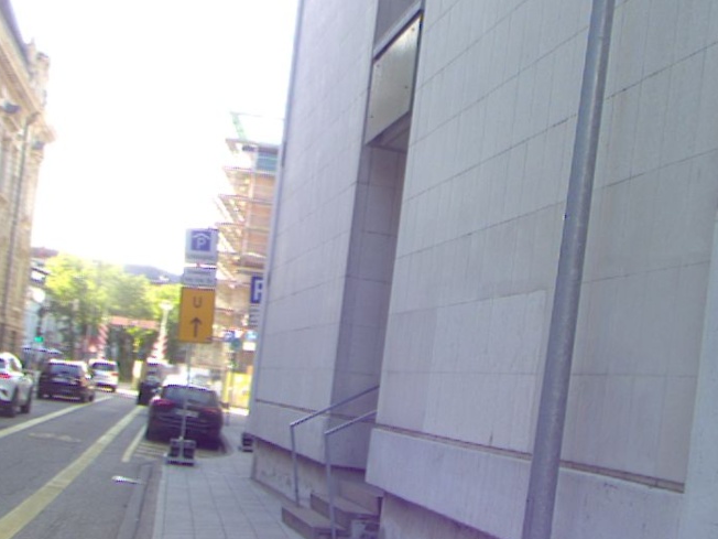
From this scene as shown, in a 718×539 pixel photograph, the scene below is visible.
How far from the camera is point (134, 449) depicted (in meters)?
21.3

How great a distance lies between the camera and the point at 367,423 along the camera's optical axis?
12.0 m

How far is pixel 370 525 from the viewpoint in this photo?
33.1 feet

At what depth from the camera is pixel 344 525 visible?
10.2m

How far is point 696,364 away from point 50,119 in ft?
211

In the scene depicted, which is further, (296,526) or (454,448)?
(296,526)

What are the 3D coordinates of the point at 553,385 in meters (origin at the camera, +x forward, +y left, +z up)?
(5.79, -1.03, -0.60)

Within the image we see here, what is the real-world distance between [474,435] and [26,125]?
195ft

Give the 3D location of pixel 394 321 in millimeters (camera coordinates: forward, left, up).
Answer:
(9896, -323, -466)

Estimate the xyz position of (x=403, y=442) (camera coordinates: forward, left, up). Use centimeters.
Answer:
(901, -38, -140)

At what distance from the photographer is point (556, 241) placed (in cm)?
668

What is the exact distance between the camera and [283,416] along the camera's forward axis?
14438 millimetres

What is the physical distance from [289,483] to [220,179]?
67.0 metres

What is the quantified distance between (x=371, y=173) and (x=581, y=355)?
21.1ft

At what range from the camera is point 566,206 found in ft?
21.8

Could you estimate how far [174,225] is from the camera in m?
18.3

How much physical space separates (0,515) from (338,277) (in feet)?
14.7

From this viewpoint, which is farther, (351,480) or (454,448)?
(351,480)

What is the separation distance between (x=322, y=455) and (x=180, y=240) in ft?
24.2

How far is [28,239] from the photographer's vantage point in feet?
216
